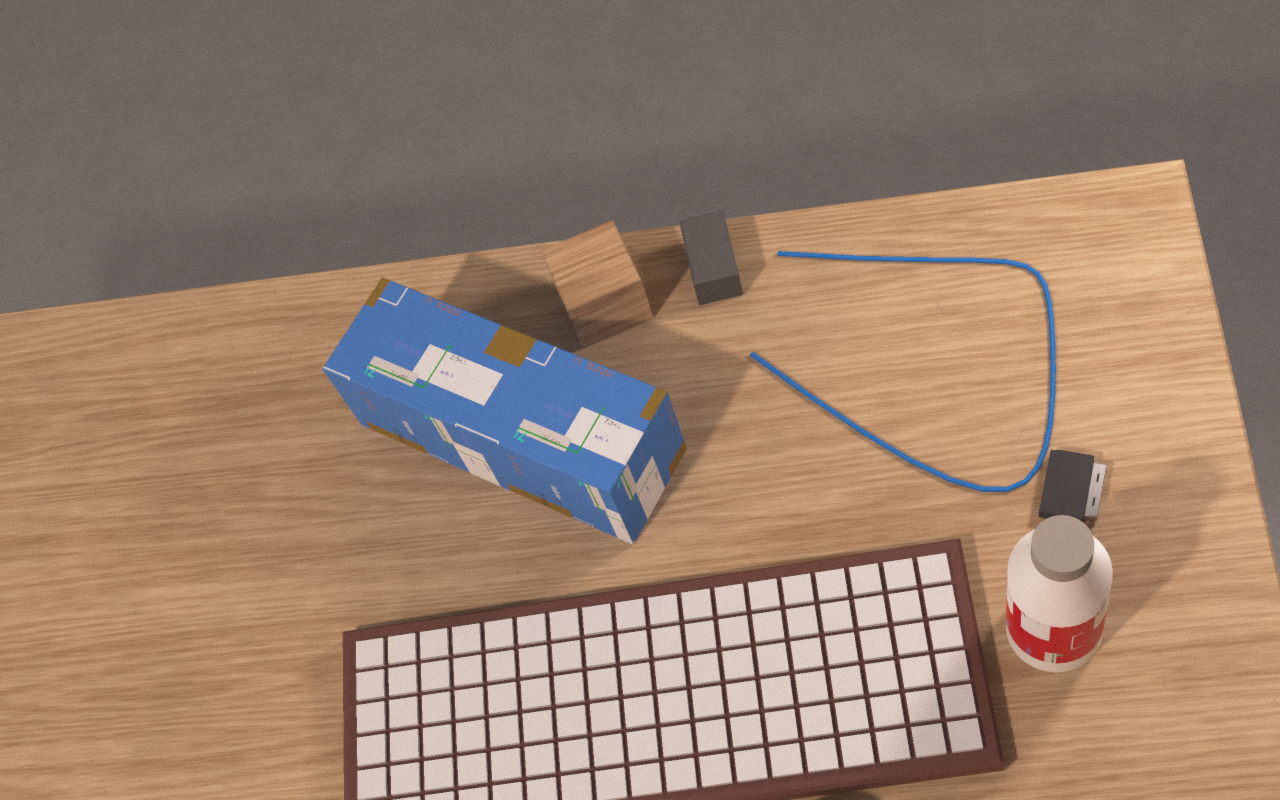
depth of the bottle at pixel column 1057, row 595
about 85.7 centimeters
For the log: distance between the cube at pixel column 598, row 283 and the plug at pixel column 1072, row 486?
about 30.1 centimeters
Please report the distance between the lens and the cube at pixel column 598, row 283.
about 104.5 centimeters
Point column 346, row 54 and the plug at pixel column 1072, row 486: which of them is farther from the lens?
point column 346, row 54
From where the camera is, is point column 157, row 553 the more distant one compared to point column 981, row 703? True or false?
true
Is point column 114, row 454 nearer the camera than point column 1166, row 615, or is it the reverse?
point column 1166, row 615
Distance from the bottle at pixel column 1057, row 595 to the box at pixel column 509, row 408?
about 32.1 centimeters
